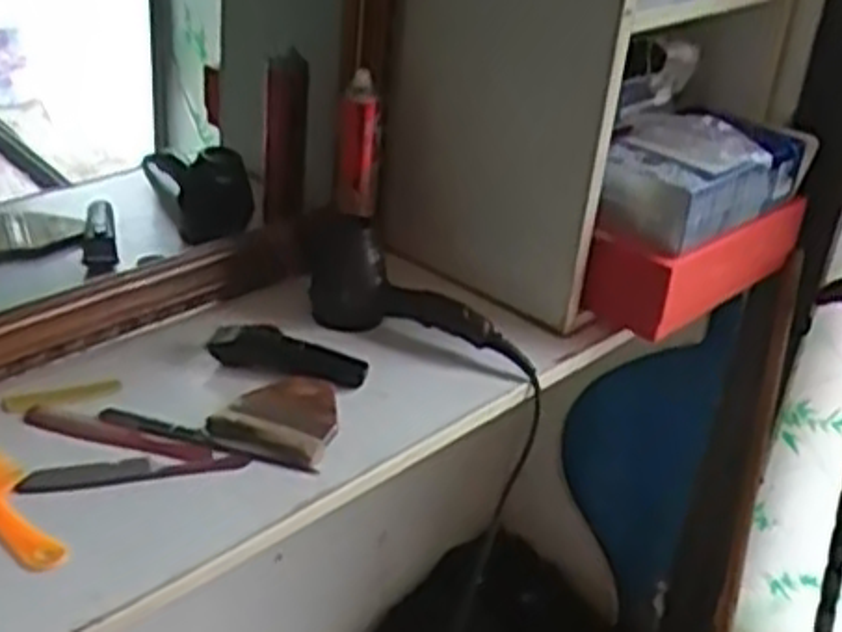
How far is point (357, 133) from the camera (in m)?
1.228
